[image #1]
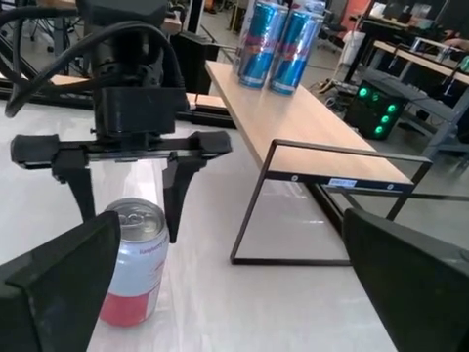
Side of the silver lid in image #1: left.
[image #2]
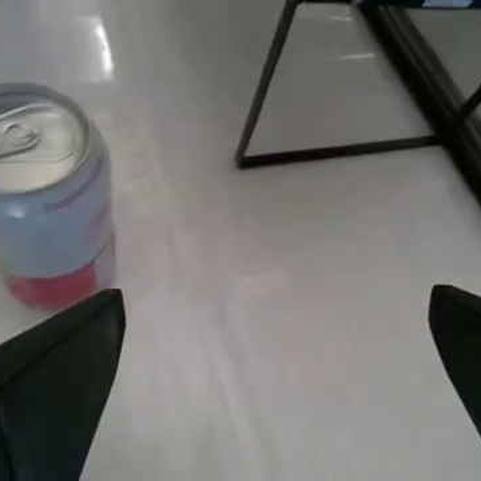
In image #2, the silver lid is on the left.
